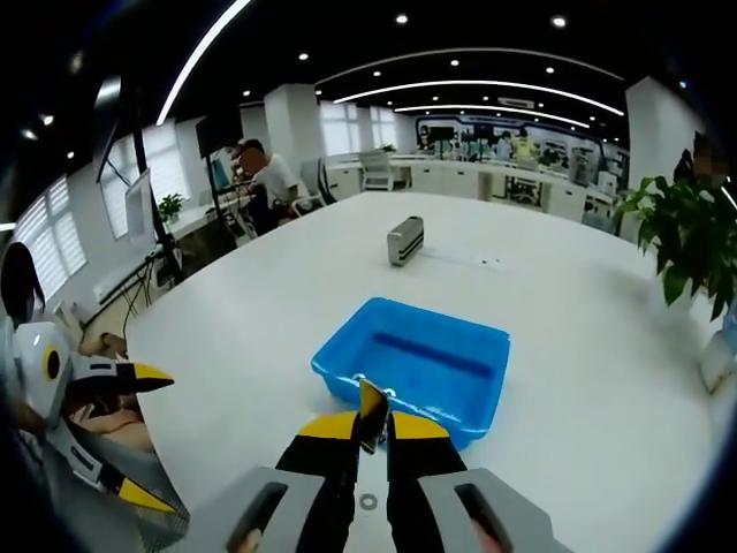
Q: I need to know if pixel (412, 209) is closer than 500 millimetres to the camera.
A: no
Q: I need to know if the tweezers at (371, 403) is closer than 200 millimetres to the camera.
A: yes
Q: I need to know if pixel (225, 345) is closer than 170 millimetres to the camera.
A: no
